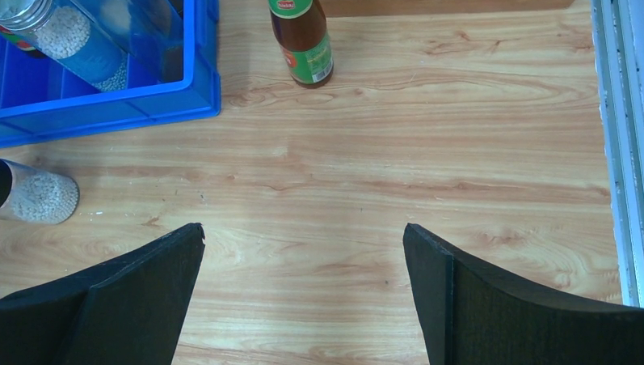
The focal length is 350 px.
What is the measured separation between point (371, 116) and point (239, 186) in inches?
6.92

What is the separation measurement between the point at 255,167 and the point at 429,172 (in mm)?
200

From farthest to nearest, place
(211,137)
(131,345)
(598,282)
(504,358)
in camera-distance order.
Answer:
(211,137), (598,282), (131,345), (504,358)

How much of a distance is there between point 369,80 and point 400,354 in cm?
30.5

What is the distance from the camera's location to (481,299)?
80 mm

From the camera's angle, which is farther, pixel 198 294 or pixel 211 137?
pixel 211 137

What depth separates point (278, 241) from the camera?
1.285 feet

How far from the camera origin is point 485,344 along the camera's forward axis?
0.257 feet

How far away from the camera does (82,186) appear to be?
0.438m

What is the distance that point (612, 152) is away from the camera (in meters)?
0.370

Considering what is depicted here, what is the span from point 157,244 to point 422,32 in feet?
1.333

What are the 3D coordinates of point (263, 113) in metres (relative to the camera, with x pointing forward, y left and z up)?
(0.426, 0.071, 0.084)

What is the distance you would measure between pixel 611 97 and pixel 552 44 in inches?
3.40

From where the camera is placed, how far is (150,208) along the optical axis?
420mm

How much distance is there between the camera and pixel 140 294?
0.095 metres

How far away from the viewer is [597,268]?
1.132 feet

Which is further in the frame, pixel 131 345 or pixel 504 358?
pixel 131 345

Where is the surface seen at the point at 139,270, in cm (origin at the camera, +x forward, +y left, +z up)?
(9.5, 5.1, -2.5)

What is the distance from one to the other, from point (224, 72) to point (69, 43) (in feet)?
0.537

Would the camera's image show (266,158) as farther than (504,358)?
Yes

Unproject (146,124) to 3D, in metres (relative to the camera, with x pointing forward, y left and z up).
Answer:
(0.435, 0.223, 0.074)

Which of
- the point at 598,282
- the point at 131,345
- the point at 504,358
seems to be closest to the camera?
the point at 504,358

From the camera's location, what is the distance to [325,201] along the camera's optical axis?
15.52 inches
